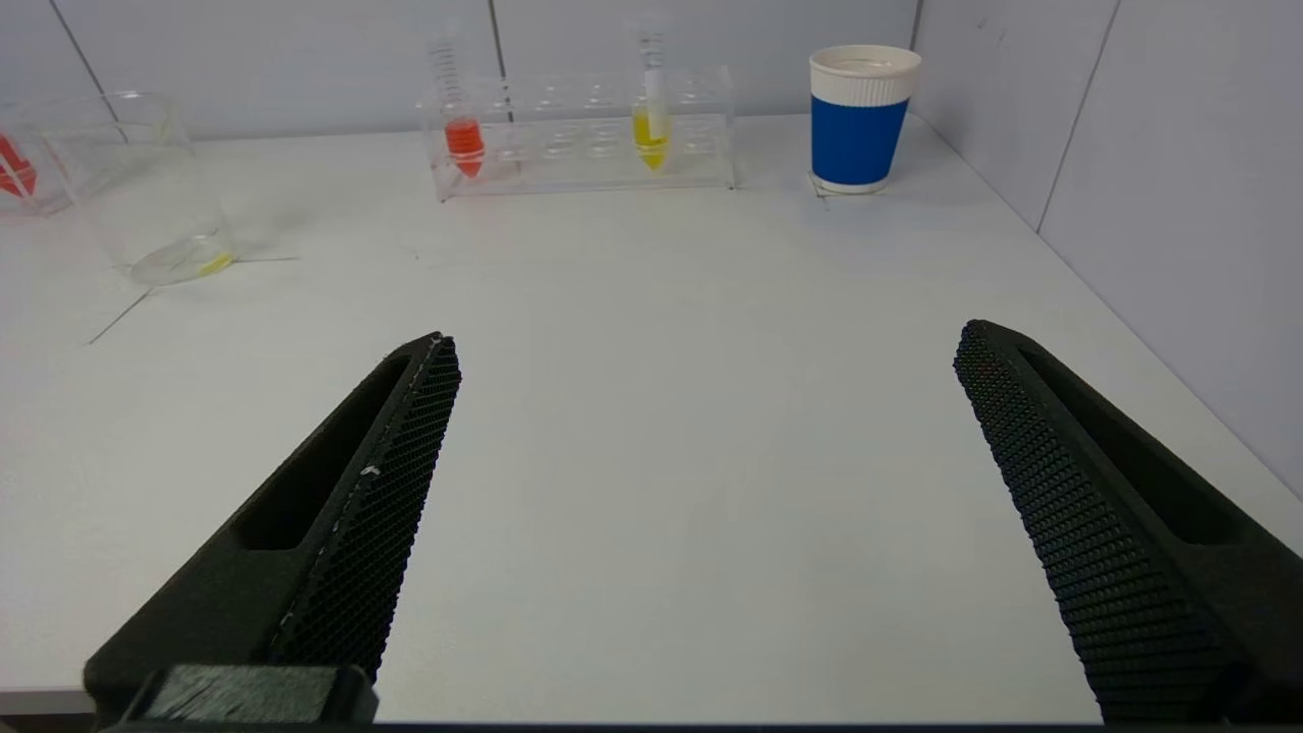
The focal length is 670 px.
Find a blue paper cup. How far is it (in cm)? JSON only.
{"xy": [861, 74], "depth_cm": 44.0}
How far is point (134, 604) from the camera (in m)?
0.249
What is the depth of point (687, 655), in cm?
22.4
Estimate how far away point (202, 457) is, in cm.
30.9
